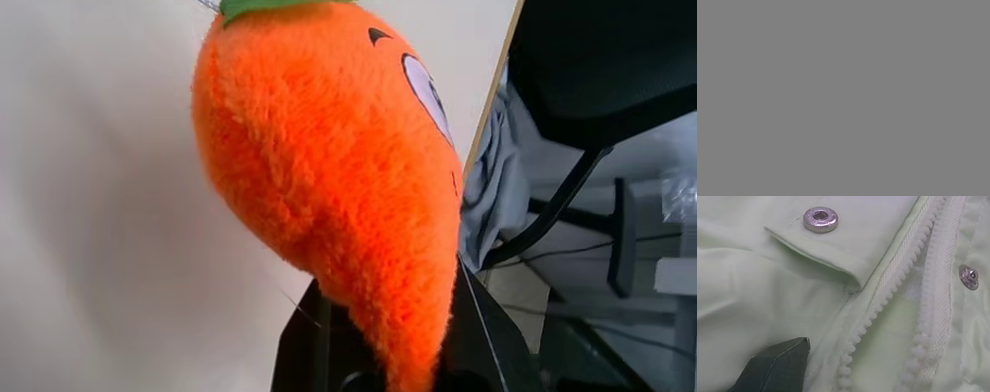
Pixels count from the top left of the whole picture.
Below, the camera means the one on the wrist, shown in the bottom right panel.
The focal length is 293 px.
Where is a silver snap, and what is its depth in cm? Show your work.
Location: (820, 219)
Edges: (803, 219), (838, 219)
Apparent size = 838 - 803 = 35 px
Actual size ~ 1.2 cm
Depth = focal length * actual size / apparent size = 293 * 1.2 / 35 = 10.0 cm
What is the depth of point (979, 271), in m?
0.105
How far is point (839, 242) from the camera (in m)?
0.098
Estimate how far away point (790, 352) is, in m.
0.080
